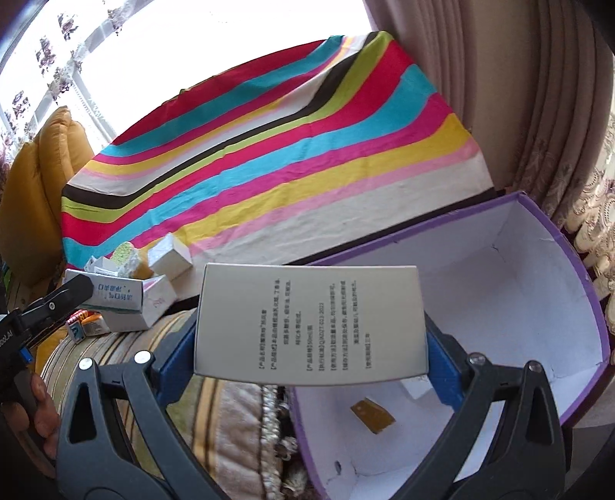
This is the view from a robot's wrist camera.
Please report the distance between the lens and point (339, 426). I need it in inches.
8.3 in
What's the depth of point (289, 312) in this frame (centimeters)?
8.9 cm
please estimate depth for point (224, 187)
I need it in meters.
0.349 m
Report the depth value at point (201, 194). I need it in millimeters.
363 mm
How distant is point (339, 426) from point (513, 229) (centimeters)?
32.3 cm
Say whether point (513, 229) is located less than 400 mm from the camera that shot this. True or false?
true
